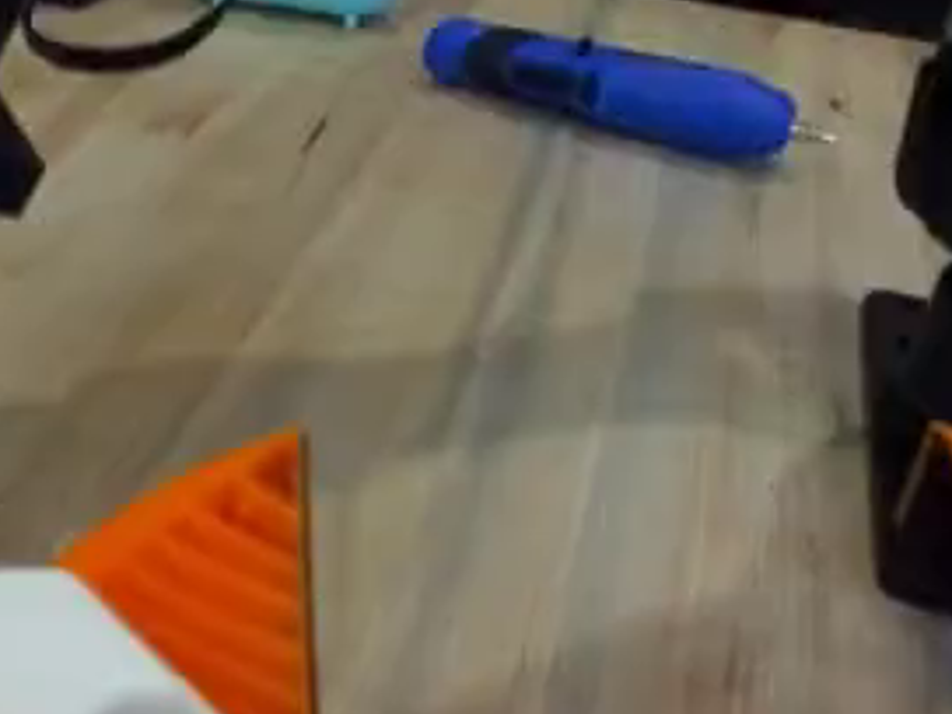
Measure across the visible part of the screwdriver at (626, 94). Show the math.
Physical span ~ 23.6 cm
Opposite edges: (426, 54), (831, 136)
Span in pixels = sqrt((831 - 426)**2 + (136 - 54)**2) = 413 px
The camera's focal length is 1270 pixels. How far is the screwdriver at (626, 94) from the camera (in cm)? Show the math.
Distance = focal length * physical span / span in pixels = 1270 * 23.6 / 413 = 72.6 cm
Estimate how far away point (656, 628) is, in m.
0.401
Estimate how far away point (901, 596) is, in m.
0.420
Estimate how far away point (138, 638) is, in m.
0.144
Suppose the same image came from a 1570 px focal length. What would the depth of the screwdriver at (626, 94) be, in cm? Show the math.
Distance = focal length * physical span / span in pixels = 1570 * 23.6 / 413 = 89.7 cm
